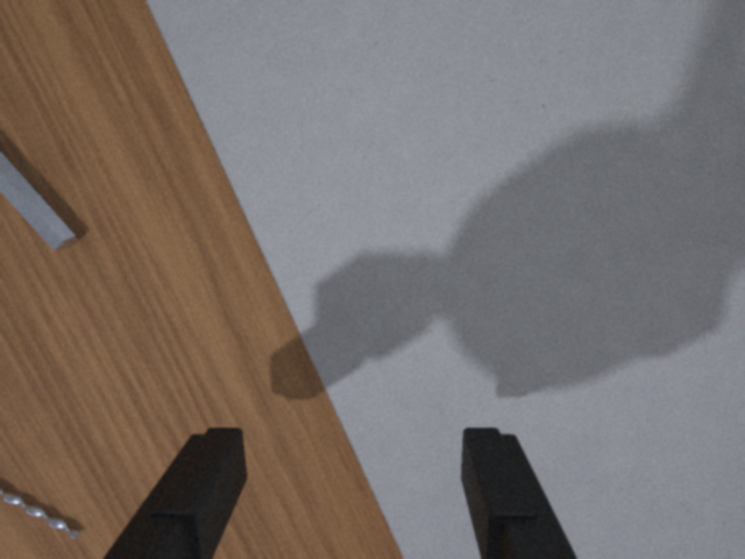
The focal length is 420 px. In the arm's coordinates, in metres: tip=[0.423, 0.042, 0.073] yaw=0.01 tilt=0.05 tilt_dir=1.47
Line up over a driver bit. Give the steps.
Driver bit: at (34, 207)
Spot straight below the gripper: (357, 404)
Gap right in the picture: about -0.105 m
Gap up in the picture: about 0.076 m
Picture right, in the arm's axes = (cos(yaw), sin(yaw)) = (cos(0.01), sin(0.01)) = (1.000, 0.010)
Picture up, in the arm's axes = (-sin(yaw), cos(yaw)) = (-0.010, 1.000)
Move = gap right * picture right + gap up * picture up = -0.105 * (1.000, 0.010) + 0.076 * (-0.010, 1.000) = (-0.106, 0.075) m
Target = tip + move = (0.423, 0.042) + (-0.106, 0.075) = (0.317, 0.117) m
Length of the move = sqrt((-0.106)^2 + 0.075^2) = 0.130 m
Already lined up (within 0.02 m)? 0.130 >= 0.02, so no
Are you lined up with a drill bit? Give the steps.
Drill bit: at (38, 512)
Spot straight below the gripper: (357, 404)
Gap right in the picture: about -0.129 m
Gap up in the picture: about -0.046 m
Picture right, in the arm's axes = (cos(yaw), sin(yaw)) = (cos(0.01), sin(0.01)) = (1.000, 0.010)
Picture up, in the arm's axes = (-sin(yaw), cos(yaw)) = (-0.010, 1.000)
Move = gap right * picture right + gap up * picture up = -0.129 * (1.000, 0.010) + (-0.046) * (-0.010, 1.000) = (-0.129, -0.047) m
Target = tip + move = (0.423, 0.042) + (-0.129, -0.047) = (0.294, -0.005) m
Length of the move = sqrt((-0.129)^2 + (-0.047)^2) = 0.137 m
Lined up (within 0.02 m)? 0.137 >= 0.02, so no
